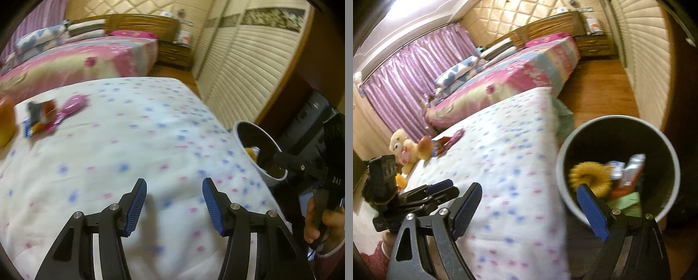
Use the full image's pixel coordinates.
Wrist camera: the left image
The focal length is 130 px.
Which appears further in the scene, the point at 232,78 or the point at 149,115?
the point at 232,78

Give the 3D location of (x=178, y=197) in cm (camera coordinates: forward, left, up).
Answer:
(14.4, -0.7, -5.9)

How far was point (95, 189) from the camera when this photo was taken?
0.407ft

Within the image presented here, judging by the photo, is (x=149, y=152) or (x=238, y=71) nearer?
(x=149, y=152)

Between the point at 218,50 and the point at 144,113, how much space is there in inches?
46.08

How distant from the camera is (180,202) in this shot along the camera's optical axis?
0.14 meters

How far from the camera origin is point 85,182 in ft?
0.41

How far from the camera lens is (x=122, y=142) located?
0.17 meters

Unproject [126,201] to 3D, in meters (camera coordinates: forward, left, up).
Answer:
(0.082, 0.032, -0.039)

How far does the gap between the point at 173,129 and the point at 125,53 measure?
0.62 meters

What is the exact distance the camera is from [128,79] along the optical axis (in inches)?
12.06

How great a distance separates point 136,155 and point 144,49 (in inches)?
41.21

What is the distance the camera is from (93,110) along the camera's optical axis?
0.670 ft

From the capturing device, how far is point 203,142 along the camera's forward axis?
212mm

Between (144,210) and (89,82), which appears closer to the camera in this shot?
(144,210)

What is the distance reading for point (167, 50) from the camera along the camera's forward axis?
1.48m

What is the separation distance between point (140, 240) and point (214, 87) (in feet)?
3.73
